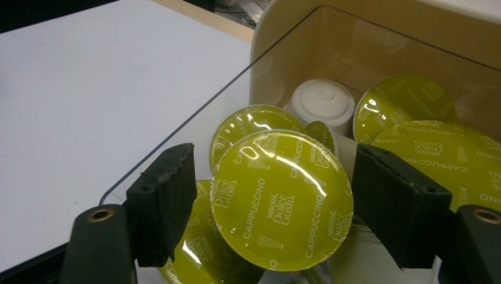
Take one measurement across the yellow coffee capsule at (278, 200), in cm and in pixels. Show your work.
Real size ≈ 4.3 cm
Edge pixels: (212, 200), (352, 200)
Apparent size = 352 − 212 = 140 px
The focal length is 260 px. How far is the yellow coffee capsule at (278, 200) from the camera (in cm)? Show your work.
Depth = focal length × real size / apparent size = 260 × 4.3 / 140 = 8.0 cm
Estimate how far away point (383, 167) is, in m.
0.075
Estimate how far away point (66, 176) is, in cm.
25.6
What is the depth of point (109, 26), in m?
0.458
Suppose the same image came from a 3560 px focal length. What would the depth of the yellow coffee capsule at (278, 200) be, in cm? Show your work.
Depth = focal length × real size / apparent size = 3560 × 4.3 / 140 = 109.3 cm
